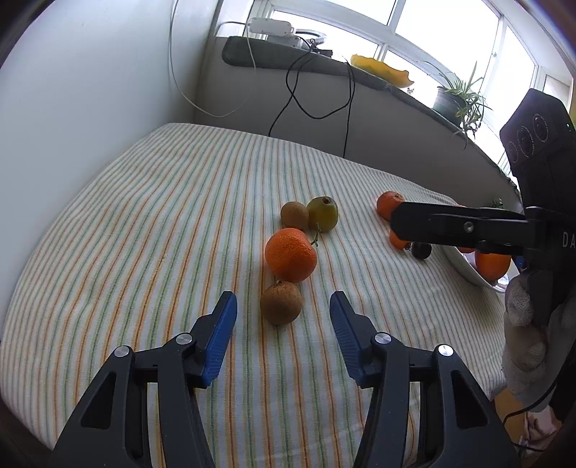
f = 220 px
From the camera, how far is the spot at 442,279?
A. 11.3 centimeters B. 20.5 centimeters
B

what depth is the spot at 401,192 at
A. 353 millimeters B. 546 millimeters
A

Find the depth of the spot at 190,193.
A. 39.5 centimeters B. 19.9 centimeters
B

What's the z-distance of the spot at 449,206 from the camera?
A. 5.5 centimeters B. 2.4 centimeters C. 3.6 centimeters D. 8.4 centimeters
D

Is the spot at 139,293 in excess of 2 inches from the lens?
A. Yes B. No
A

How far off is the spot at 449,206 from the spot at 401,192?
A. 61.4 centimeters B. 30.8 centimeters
B

